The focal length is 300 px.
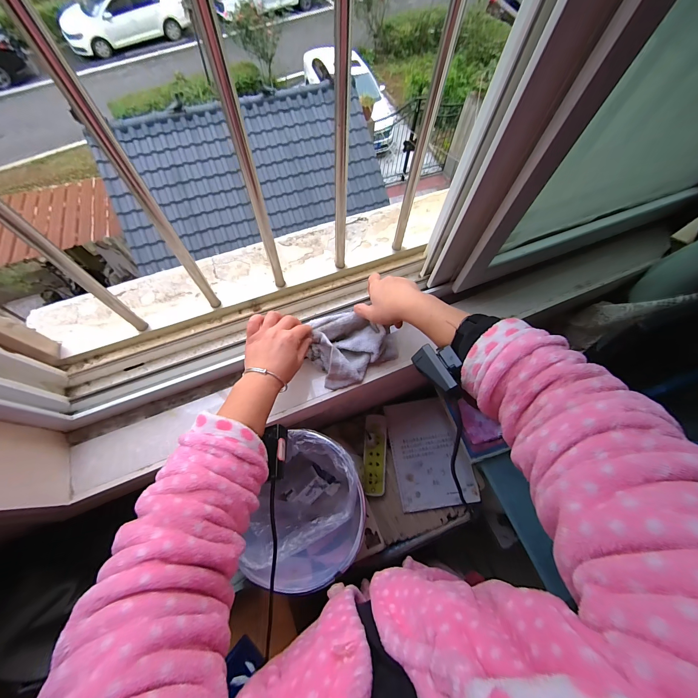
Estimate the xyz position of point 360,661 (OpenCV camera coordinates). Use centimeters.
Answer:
(0.9, 22.9, 22.0)

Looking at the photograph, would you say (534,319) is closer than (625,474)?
No

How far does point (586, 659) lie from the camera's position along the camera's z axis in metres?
0.143

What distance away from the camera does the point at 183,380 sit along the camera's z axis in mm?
507

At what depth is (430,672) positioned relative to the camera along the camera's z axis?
6.95 inches

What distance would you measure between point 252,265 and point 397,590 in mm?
595

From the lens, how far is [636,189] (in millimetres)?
595

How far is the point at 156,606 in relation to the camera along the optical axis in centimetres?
21.6

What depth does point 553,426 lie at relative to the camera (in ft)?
0.780

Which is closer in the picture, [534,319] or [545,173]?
[545,173]

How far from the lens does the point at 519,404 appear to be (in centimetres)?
28.0

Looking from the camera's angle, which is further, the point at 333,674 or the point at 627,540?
the point at 333,674

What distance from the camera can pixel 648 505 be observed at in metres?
0.170

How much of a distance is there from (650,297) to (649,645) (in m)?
0.759

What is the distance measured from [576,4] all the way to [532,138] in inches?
3.85

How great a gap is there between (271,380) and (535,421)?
0.297 metres

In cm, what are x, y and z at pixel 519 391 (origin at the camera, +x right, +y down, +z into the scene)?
(15.9, 3.9, 27.8)

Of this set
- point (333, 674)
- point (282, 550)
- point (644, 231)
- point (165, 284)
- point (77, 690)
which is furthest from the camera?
point (644, 231)

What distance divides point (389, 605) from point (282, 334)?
1.063 ft

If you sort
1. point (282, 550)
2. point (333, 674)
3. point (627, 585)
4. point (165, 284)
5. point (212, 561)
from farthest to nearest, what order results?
point (165, 284)
point (282, 550)
point (212, 561)
point (333, 674)
point (627, 585)

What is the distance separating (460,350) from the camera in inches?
13.34

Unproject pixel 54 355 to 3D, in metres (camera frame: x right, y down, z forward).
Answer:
(-0.490, 0.011, 0.497)
